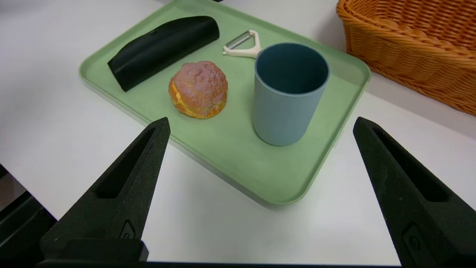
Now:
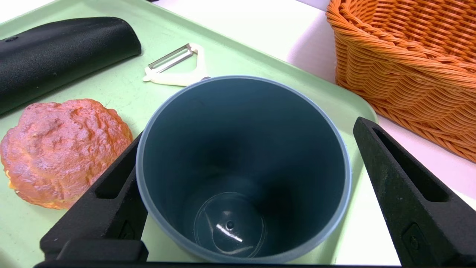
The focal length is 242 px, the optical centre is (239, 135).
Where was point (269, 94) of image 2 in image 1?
[301, 50]
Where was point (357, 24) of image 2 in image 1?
[353, 14]
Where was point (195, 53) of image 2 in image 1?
[252, 36]
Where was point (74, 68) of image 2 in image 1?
[186, 47]
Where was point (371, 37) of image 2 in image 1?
[360, 21]
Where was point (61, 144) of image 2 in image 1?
[204, 79]
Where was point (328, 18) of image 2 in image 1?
[336, 10]
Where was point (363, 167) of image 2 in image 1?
[358, 101]
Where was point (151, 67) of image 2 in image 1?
[226, 46]
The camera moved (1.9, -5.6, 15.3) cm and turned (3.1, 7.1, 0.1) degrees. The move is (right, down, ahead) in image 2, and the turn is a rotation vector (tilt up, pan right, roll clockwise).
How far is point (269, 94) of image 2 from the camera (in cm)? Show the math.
In image 1: (301, 50)
Lens distortion: small
Corrected for the turn = (301, 50) rotated by (-3.1, -7.1, -0.1) degrees = (269, 66)
Disparity in y = 66 - 94 = -28 px
Pixels from centre = 66 - 135 = -69 px
Depth = (focal length * move down - pixels from centre * move ahead) / disparity = (242 * (-5.6) - (-69) * 15.3) / (-28) = (-1355.2 - (-1055.7)) / (-28) = -299.5 / (-28) = 10.7 cm
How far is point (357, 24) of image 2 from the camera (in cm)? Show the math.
In image 1: (353, 14)
Lens distortion: small
Corrected for the turn = (353, 14) rotated by (-3.1, -7.1, -0.1) degrees = (316, 35)
Disparity in x = 316 - 357 = -41 px
Pixels from centre = 316 - 239 = 77 px
Depth = (focal length * move right - pixels from centre * move ahead) / disparity = (242 * 1.9 - 77 * 15.3) / (-41) = (459.8 - 1178.1) / (-41) = -718.3 / (-41) = 17.5 cm
